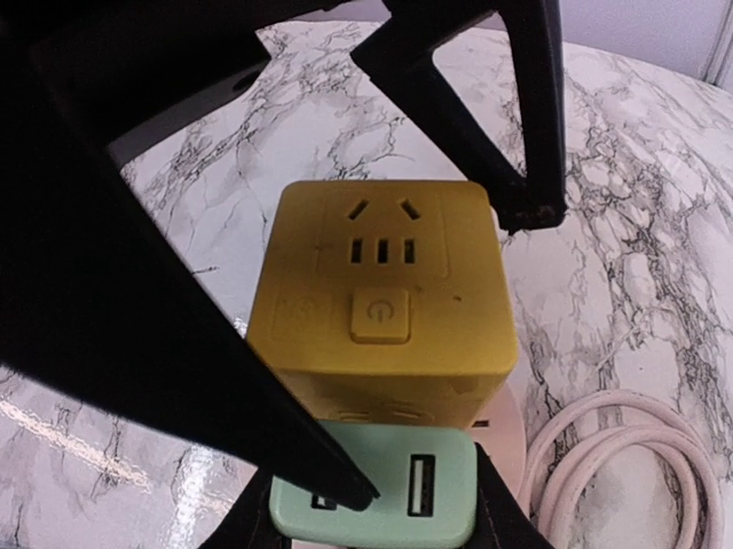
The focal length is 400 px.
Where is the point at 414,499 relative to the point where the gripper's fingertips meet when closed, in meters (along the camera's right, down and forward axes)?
(0.009, -0.009, -0.028)

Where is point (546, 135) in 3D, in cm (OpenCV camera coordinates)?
(4.7, -3.4, 8.7)

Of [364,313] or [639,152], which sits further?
[639,152]

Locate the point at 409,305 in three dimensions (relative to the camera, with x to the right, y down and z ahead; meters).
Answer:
(0.012, 0.008, 0.087)

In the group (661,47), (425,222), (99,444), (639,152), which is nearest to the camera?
(425,222)

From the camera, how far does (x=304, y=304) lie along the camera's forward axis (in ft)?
0.29

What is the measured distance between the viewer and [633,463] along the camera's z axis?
130 millimetres

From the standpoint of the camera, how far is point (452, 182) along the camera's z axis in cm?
11.1

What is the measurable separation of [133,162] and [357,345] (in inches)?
11.43

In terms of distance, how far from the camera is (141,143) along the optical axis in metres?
0.07

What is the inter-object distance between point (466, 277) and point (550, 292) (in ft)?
0.40

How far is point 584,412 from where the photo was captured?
0.15m

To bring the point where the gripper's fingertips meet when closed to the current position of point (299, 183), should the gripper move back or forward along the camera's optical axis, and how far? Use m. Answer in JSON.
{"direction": "forward", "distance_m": 0.020}

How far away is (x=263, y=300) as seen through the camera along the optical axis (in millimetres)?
89

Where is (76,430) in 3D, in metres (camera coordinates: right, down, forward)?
(-0.141, 0.080, 0.153)

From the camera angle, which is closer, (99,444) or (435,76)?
(435,76)

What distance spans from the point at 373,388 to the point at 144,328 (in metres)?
0.06

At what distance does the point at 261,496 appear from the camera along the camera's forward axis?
7.2 cm

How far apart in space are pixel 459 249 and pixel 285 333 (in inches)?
1.83

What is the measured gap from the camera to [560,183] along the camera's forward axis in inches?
3.66

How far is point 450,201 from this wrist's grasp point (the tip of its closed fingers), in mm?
76

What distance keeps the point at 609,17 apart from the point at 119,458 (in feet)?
2.35

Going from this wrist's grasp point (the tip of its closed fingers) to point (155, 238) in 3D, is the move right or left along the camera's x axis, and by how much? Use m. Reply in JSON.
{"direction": "left", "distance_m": 0.017}

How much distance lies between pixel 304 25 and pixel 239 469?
1.655 feet

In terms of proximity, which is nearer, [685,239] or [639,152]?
[685,239]

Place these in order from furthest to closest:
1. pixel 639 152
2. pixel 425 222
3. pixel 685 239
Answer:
pixel 639 152 → pixel 685 239 → pixel 425 222

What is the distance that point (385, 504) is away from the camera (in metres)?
0.06
